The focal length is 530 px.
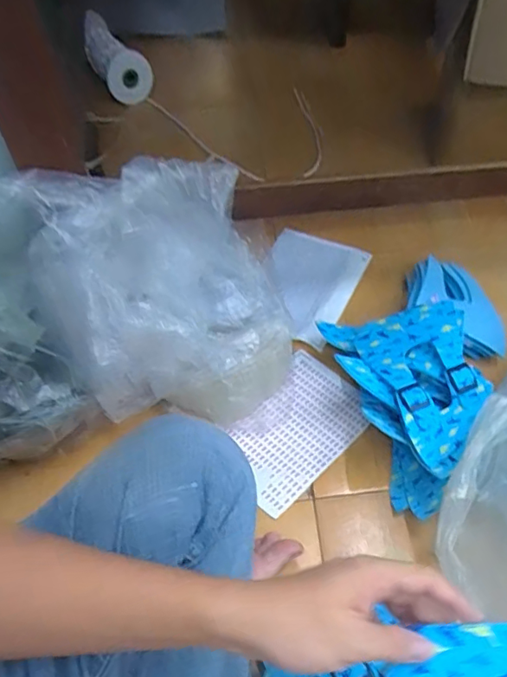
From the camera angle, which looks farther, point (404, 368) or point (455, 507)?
point (404, 368)

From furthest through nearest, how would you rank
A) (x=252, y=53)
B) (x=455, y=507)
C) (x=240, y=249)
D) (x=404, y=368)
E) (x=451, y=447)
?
(x=252, y=53) → (x=240, y=249) → (x=404, y=368) → (x=451, y=447) → (x=455, y=507)

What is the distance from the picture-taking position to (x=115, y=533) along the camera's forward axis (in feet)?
1.207

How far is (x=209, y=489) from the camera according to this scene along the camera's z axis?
0.393m

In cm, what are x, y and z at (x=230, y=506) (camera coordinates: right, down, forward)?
(-1.8, 13.4, 40.1)

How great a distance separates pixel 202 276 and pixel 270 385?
15.5cm

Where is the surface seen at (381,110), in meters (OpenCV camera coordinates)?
(0.305, -0.493, 1.353)

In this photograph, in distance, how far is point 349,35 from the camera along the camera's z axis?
128.8 cm

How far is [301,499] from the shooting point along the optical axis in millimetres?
604

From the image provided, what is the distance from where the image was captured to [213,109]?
1.274 m

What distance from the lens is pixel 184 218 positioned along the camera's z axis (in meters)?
0.594

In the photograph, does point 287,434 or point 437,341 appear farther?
point 287,434

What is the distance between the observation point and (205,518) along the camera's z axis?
15.04 inches

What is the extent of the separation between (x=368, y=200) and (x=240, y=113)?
71.0 cm

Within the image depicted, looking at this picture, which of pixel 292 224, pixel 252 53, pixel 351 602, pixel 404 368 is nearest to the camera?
pixel 351 602

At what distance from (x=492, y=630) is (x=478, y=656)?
0.018m

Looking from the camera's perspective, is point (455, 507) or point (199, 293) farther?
point (199, 293)

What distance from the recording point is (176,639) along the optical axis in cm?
26.8

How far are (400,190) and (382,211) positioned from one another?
0.241 meters

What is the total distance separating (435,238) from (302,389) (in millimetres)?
365

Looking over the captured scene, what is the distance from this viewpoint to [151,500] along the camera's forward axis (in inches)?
14.75

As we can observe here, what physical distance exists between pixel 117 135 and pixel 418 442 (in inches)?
32.41

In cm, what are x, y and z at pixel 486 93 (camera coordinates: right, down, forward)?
(34.4, -33.6, 84.3)
